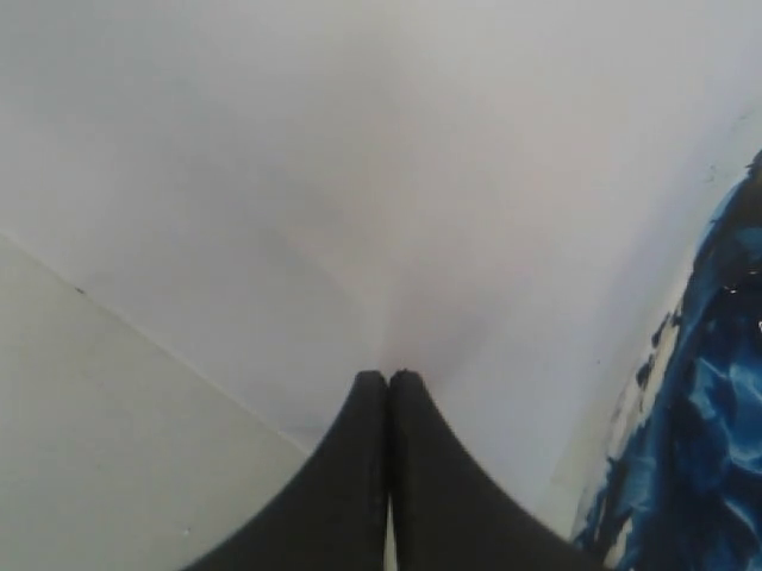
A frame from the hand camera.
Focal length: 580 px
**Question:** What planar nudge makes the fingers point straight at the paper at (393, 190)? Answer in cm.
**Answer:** right by 0.2cm; up by 3.8cm

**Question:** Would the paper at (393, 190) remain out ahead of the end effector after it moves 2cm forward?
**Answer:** yes

